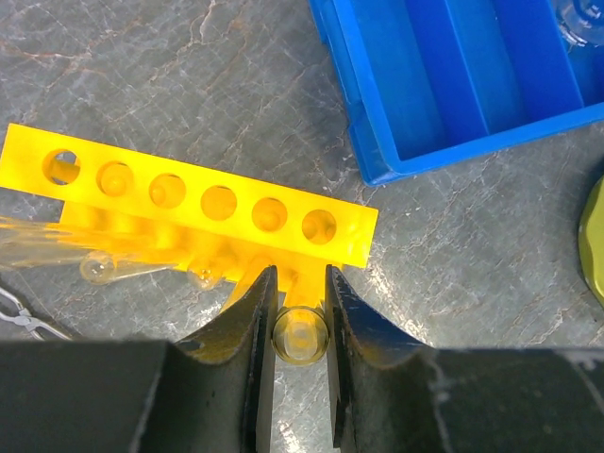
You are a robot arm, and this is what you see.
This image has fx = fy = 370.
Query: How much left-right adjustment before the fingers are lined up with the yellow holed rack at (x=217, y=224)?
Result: 5.3 cm to the left
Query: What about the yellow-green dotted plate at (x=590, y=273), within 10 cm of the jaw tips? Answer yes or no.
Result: no
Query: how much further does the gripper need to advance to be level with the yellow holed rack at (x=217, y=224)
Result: around 6.5 cm
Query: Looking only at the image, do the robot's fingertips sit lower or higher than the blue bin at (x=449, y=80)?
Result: lower
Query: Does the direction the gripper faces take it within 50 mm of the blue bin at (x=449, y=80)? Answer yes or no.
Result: no
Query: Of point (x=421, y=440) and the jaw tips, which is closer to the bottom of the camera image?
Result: point (x=421, y=440)
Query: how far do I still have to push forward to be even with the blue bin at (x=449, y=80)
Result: around 20.4 cm
